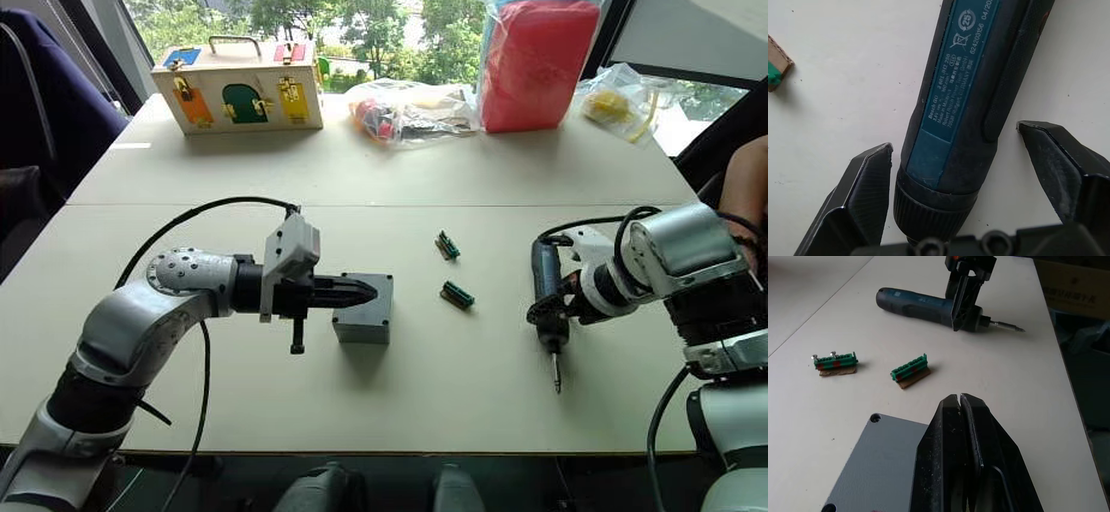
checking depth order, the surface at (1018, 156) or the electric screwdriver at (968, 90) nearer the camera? electric screwdriver at (968, 90)
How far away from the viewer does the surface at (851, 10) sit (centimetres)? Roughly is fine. 10
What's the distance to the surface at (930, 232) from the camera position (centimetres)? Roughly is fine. 9
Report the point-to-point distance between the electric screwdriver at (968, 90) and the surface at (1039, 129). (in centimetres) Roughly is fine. 4
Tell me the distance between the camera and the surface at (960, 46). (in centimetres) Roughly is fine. 7
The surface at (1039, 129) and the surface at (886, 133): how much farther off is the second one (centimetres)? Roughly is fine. 3
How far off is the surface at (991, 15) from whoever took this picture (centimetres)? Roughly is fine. 6
